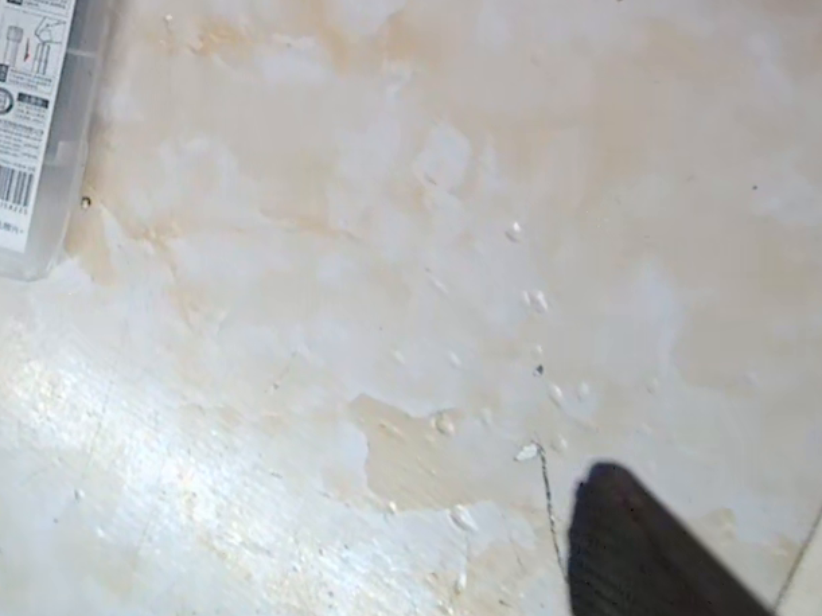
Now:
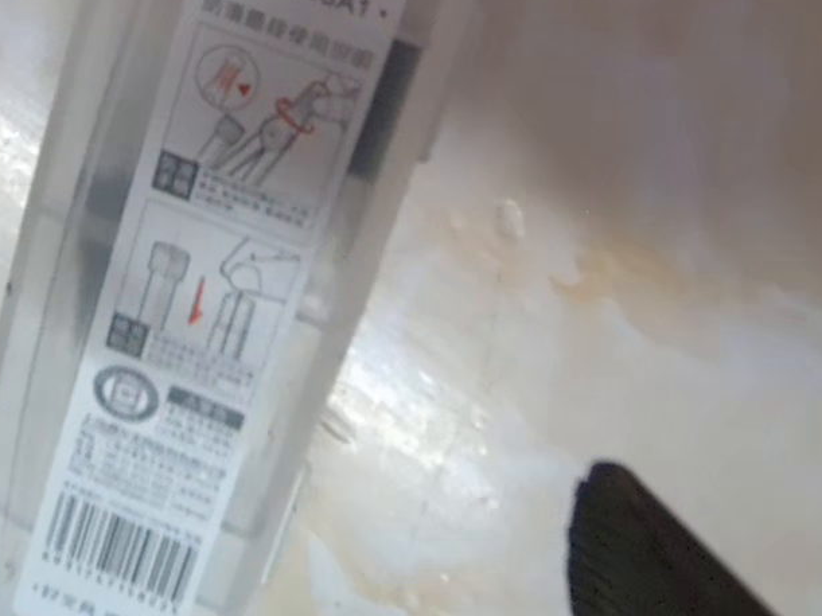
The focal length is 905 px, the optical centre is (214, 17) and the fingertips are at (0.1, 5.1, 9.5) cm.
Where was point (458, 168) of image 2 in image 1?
[144, 3]
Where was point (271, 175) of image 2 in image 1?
out of view
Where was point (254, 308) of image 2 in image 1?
[50, 48]
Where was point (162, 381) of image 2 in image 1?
[14, 91]
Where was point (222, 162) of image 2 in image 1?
out of view
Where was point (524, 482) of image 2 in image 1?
[193, 154]
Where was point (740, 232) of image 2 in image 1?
[260, 11]
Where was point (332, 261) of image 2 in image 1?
[84, 34]
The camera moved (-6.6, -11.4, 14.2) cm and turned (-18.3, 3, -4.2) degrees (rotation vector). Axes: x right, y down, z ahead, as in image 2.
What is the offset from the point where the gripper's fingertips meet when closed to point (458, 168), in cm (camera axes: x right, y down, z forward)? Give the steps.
In image 1: (144, 3)
Lens distortion: small
With the camera's turn undone = (144, 3) rotated by (18.3, -3, 4.2) degrees = (103, -306)
Disparity in y = -306 − 168 = -474 px
Pixels from centre = -306 − 17 = -323 px
Depth = (focal length × move down − pixels from centre × move ahead) / disparity = (905 × (-11.4) − (-323) × 14.2) / (-474) = (-10317 − (-4586.6)) / (-474) = -5730.4 / (-474) = 12.1 cm
Right of the camera = (x − centre x) × depth / focal length = (458 − 214) × 12.1 / 905 = 3.3 cm
Down from the camera = (y − centre y) × depth / focal length = (168 − 17) × 12.1 / 905 = 2.0 cm
From the fingertips = (right, down, depth) − fingertips = (3.3, 2.0, 12.1) − (0.1, 5.1, 9.5) = (3.2, -3.1, 2.6) cm
Between the fingers? no
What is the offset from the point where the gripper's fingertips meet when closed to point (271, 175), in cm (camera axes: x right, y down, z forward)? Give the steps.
In image 1: out of view, so can't triangulate
Depth ≈ 11.3 cm
Right of the camera ≈ 0.7 cm
Down from the camera ≈ 1.8 cm
From the fingertips = (right, down, depth) − fingertips = (0.7, 1.8, 11.3) − (0.1, 5.1, 9.5) = (0.6, -3.3, 1.8) cm
Between the fingers? no
